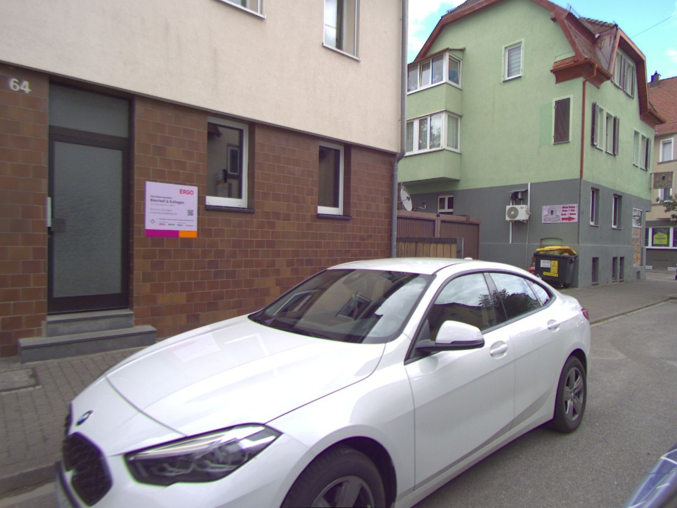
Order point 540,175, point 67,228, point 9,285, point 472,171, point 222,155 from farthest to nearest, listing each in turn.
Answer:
point 472,171
point 540,175
point 222,155
point 67,228
point 9,285

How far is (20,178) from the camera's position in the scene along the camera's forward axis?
463 cm

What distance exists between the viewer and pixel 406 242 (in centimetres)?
1214

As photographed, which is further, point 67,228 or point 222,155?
point 222,155

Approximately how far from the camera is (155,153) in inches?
220

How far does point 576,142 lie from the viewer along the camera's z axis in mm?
15558

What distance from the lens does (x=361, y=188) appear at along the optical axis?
8.05 metres

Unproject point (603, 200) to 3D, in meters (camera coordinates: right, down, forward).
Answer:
(10.72, -2.09, 17.02)

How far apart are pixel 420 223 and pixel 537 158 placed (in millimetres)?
6283

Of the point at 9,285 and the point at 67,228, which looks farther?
the point at 67,228

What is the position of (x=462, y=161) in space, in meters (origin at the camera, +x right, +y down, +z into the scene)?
(5.66, -4.08, 19.20)

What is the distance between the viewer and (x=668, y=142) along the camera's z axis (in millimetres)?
31234

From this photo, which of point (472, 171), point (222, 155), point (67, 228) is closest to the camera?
point (67, 228)

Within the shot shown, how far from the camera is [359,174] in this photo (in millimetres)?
8029

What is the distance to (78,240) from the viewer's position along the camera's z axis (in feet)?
17.2

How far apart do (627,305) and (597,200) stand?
6.93 metres

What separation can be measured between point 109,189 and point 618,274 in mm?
20209

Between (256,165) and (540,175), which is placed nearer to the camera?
(256,165)

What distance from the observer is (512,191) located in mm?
17411

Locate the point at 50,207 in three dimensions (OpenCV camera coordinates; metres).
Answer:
(-3.48, -0.54, 5.04)

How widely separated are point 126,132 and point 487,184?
15848 mm

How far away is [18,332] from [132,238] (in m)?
1.60

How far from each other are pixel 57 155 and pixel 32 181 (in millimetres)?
526
